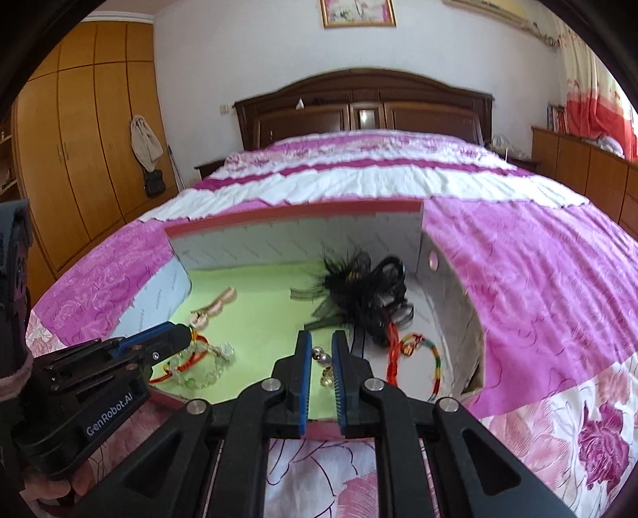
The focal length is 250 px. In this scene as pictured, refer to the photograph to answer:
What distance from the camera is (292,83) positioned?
143.2 cm

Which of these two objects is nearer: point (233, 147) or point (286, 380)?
point (286, 380)

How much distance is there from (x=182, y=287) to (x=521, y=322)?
35.7 cm

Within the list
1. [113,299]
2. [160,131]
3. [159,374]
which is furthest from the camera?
[160,131]

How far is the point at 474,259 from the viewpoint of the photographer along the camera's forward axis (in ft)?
0.724

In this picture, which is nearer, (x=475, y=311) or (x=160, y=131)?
(x=475, y=311)

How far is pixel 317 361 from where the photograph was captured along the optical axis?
16.5 centimetres

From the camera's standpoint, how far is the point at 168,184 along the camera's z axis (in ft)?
6.301

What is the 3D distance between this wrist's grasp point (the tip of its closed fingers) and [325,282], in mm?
79

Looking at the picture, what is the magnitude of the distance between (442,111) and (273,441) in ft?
6.438

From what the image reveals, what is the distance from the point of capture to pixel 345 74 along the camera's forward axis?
4.317 feet

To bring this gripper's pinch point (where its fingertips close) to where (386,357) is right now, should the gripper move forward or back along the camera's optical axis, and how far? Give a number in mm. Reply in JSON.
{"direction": "forward", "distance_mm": 34}

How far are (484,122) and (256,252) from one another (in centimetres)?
205.0

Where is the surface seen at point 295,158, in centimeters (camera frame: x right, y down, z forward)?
(-11.3, -55.9, 105.6)

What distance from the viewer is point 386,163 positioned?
0.708 m

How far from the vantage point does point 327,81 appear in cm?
137.3

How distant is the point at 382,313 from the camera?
16.4 cm

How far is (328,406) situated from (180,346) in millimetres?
108

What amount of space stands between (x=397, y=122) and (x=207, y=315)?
1.758 meters

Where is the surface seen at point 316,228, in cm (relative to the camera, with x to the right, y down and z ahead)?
(-0.3, -4.3, 21.5)

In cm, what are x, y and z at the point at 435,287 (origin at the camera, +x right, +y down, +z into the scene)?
(9.7, 0.9, 19.0)

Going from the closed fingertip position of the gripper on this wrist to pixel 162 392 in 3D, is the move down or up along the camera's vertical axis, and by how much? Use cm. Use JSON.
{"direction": "down", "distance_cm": 2.9}

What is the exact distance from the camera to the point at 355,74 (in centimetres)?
130.5

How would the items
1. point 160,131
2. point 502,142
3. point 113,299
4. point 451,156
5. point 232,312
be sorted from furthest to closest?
point 160,131 > point 502,142 > point 451,156 > point 113,299 > point 232,312

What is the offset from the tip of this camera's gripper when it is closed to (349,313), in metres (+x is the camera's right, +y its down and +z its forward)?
(0.022, -0.007, 0.064)

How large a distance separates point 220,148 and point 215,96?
498mm

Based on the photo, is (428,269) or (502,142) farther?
(502,142)
